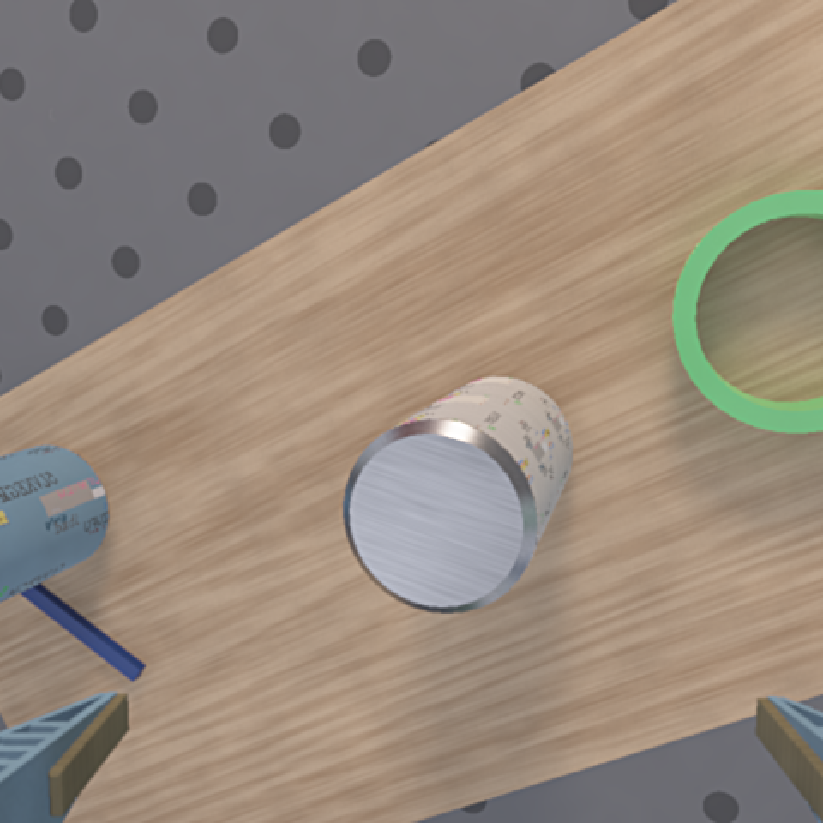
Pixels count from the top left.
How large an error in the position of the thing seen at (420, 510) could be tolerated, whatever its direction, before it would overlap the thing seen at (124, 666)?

Approx. 199 mm

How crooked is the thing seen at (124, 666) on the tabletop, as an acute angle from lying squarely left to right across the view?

Approx. 32°

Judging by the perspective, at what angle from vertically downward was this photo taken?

Approx. 19°

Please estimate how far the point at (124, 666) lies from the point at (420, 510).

Approx. 265 mm

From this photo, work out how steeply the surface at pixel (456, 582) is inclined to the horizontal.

Approx. 0°

